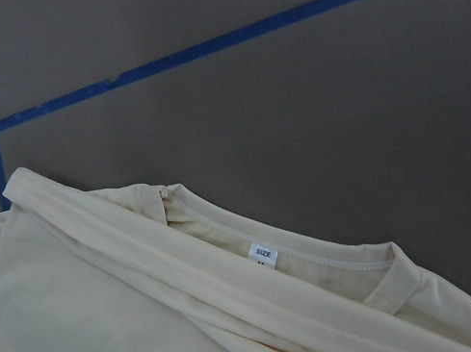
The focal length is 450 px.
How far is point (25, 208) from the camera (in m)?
0.359
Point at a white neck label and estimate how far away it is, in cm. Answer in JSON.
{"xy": [263, 255], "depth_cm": 31.0}
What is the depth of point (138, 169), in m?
0.346
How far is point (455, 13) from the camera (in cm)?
27.4
